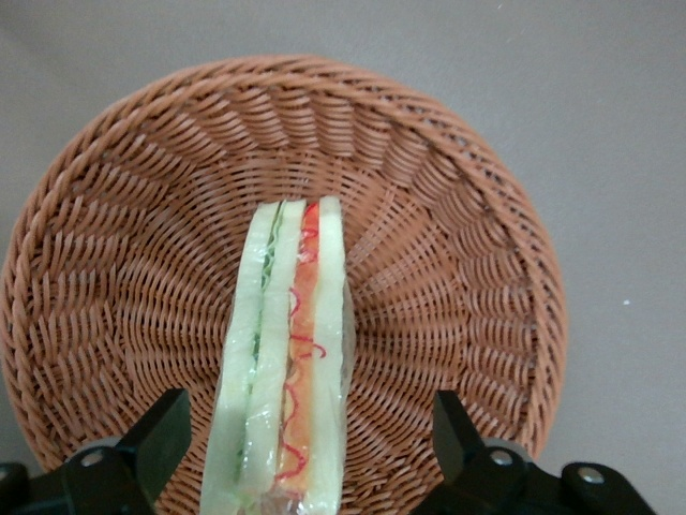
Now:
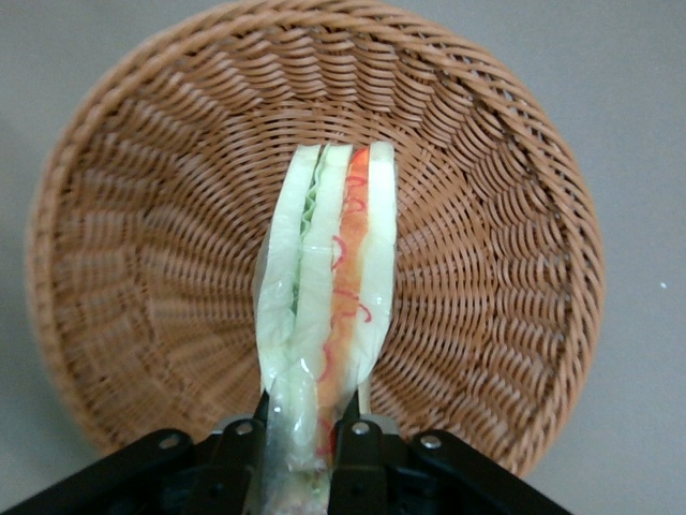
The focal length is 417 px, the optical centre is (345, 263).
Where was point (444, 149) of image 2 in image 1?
[406, 189]
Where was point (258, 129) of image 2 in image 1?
[225, 180]
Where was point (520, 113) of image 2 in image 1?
[473, 156]
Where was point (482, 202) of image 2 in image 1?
[447, 236]
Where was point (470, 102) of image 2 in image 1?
[425, 147]
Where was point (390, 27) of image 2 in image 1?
[343, 83]
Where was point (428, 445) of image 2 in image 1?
on the gripper
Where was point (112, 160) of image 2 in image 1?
[80, 221]
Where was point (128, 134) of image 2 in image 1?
[95, 195]
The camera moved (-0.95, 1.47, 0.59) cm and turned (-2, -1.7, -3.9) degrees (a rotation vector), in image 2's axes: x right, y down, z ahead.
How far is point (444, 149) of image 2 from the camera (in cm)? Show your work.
Match in image 1: (406, 189)
Lens distortion: small
With the camera's turn undone = (406, 189) rotated by (2, 1.7, 3.9) degrees = (425, 178)
Shift in y = 178 - 149 = 29 px
Pixels from centre = 178 - 263 = -85 px
Depth = (focal length * move down - pixels from centre * move ahead) / shift = (417 * 1.47 - (-85) * 0.59) / 29 = (612.99 - (-50.15)) / 29 = 663.14 / 29 = 22.9 cm
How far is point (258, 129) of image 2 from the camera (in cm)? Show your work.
Match in image 1: (225, 180)
Lens distortion: small
With the camera's turn undone = (225, 180) rotated by (2, 1.7, 3.9) degrees = (244, 158)
Shift in y = 158 - 129 = 29 px
Pixels from centre = 158 - 263 = -105 px
Depth = (focal length * move down - pixels from centre * move ahead) / shift = (417 * 1.47 - (-105) * 0.59) / 29 = (612.99 - (-61.95)) / 29 = 674.94 / 29 = 23.3 cm
